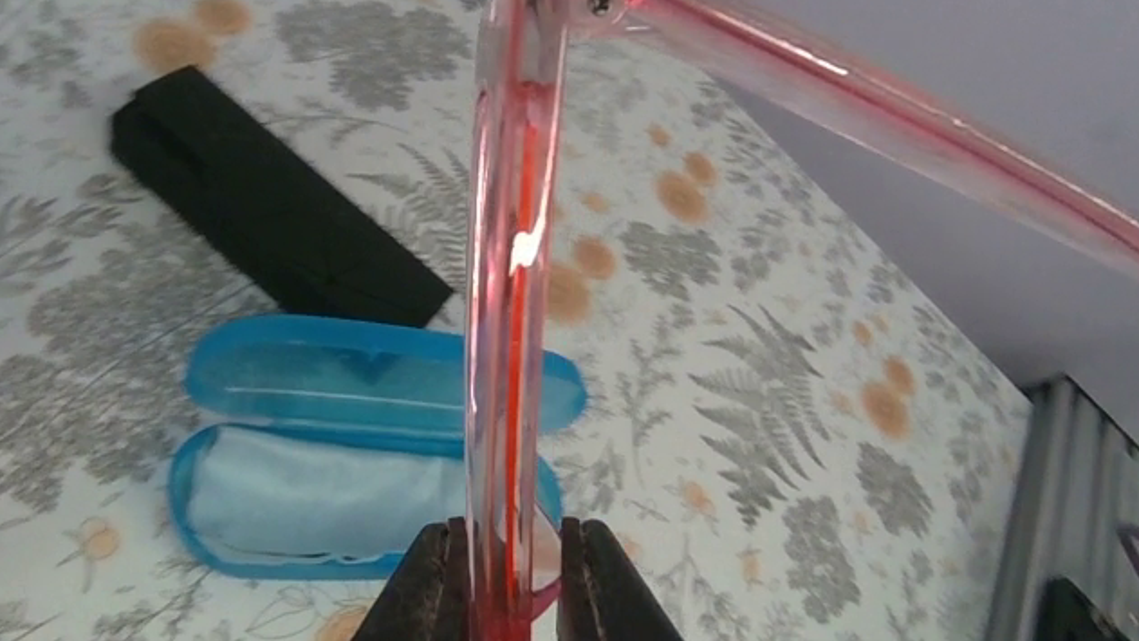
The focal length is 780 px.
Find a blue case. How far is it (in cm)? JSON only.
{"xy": [316, 473], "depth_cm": 31.3}
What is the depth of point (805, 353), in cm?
51.2
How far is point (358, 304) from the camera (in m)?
0.332
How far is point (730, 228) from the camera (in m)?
0.543
